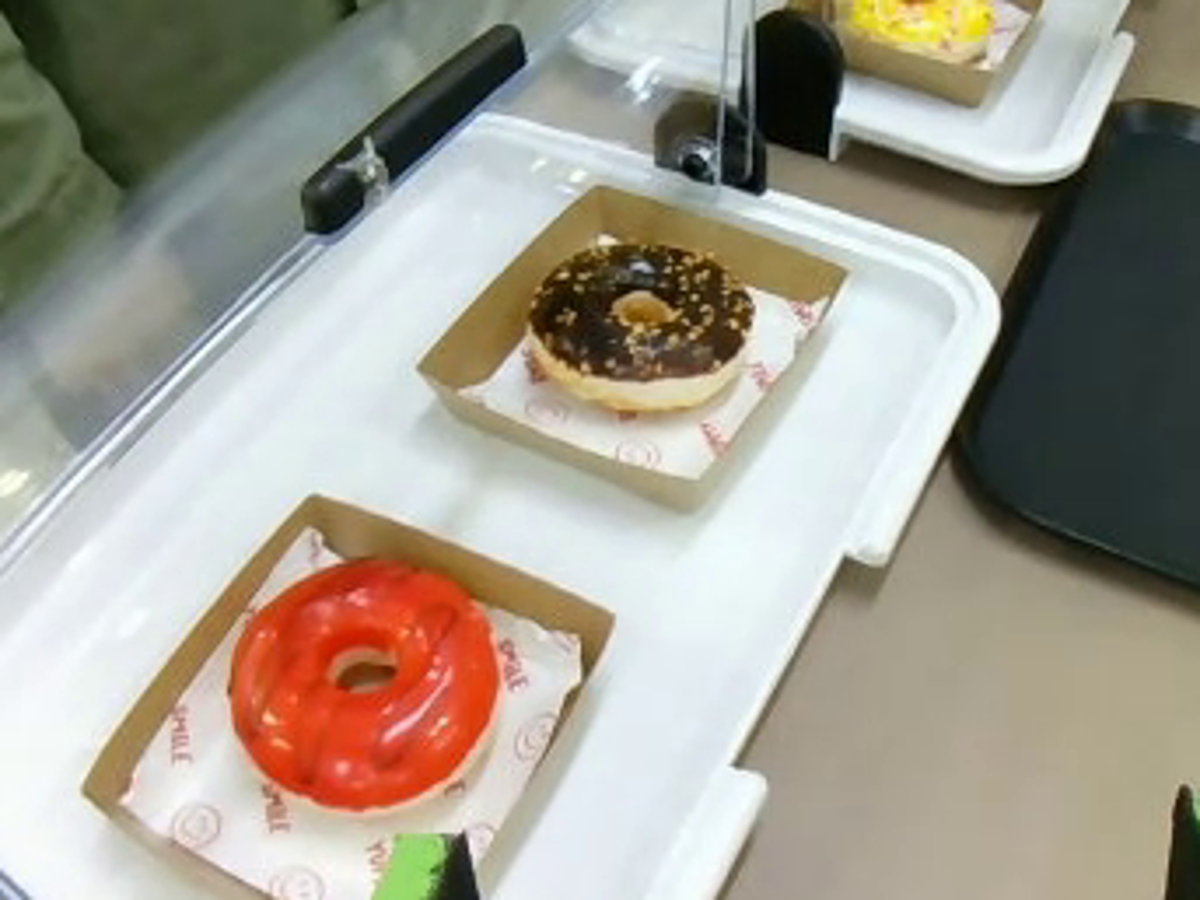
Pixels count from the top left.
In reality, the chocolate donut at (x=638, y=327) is 9.1 cm wide.
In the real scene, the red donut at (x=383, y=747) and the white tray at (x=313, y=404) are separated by 19.6 cm, point to point.
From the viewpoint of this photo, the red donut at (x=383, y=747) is 38.7 cm away.
